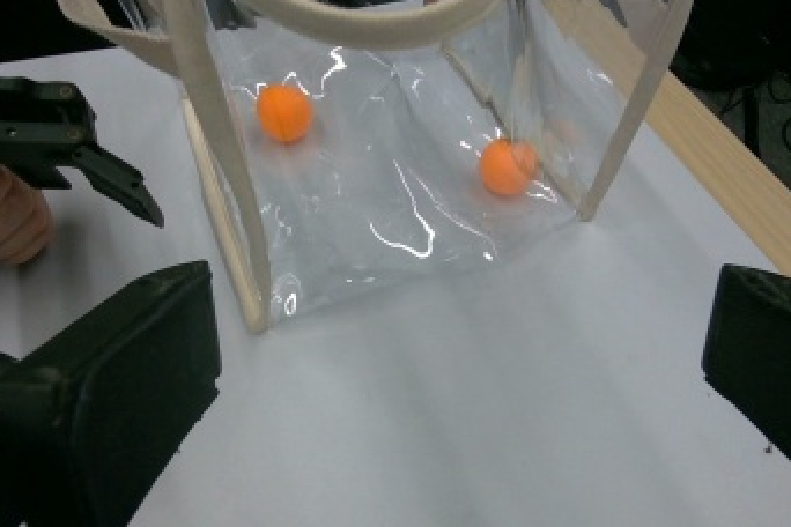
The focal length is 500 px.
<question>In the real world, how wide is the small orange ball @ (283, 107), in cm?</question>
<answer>3.6</answer>
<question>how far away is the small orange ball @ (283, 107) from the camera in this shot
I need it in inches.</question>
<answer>13.6</answer>
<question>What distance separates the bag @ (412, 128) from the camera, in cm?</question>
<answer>38.7</answer>
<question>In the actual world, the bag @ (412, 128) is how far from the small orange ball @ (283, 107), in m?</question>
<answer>0.098</answer>
